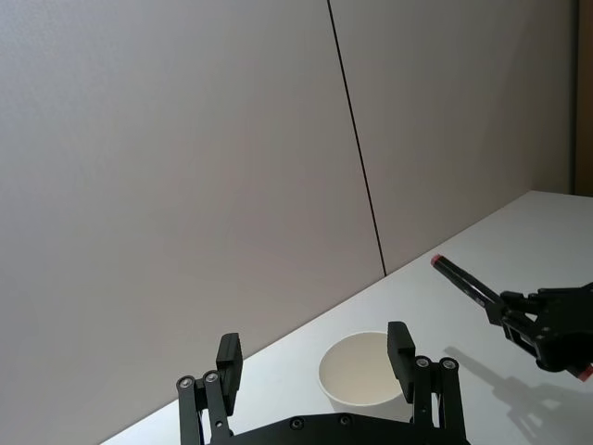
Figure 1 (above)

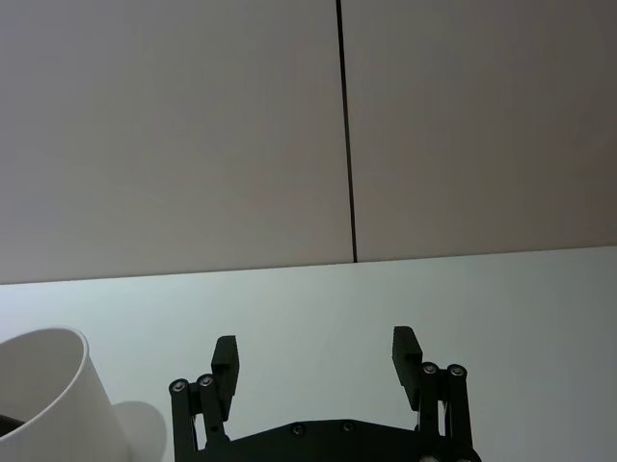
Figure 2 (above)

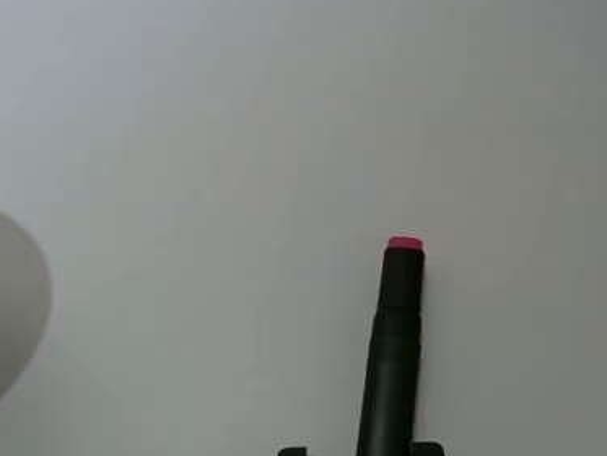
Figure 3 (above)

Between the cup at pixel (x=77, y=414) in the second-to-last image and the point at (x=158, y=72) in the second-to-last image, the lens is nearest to the cup at pixel (x=77, y=414) in the second-to-last image.
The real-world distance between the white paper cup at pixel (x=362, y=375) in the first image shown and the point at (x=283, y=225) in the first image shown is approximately 239 millimeters.
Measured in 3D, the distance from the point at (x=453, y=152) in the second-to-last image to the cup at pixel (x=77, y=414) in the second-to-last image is 381 millimeters.
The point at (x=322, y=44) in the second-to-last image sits 338 millimeters from the camera.
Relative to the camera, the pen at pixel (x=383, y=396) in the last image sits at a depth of 190 millimeters.
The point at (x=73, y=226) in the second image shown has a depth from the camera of 473 millimeters.
